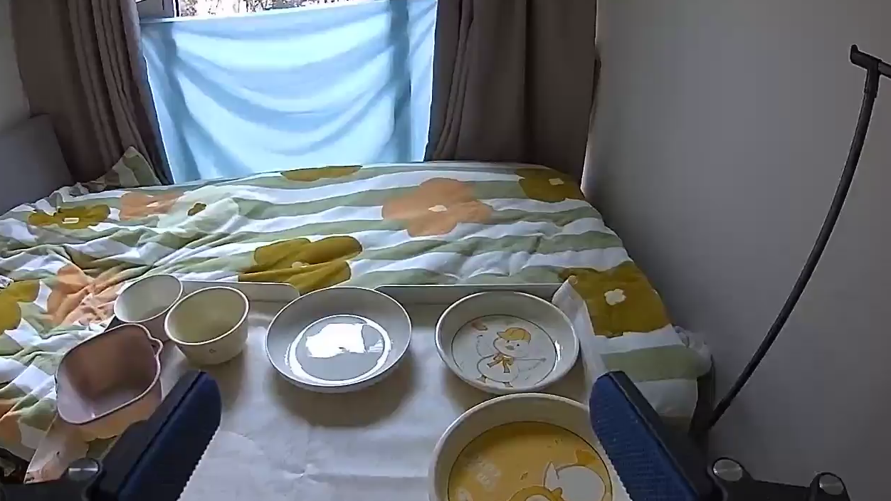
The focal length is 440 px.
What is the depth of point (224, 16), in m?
1.41
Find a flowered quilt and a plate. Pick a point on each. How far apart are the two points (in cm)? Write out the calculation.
Flowered quilt: pixel (48, 267), depth ≈ 91.1 cm
Plate: pixel (341, 338), depth ≈ 56.0 cm
Offset in the image plane ≈ 89.8 cm
Depth offset = 91.1 − 56.0 = 35.1 cm
Distance = √(offset in the image plane² + depth offset²) = √(89.8² + 35.1²) = 96.4 cm
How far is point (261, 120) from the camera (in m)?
1.62
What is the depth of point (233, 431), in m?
0.42
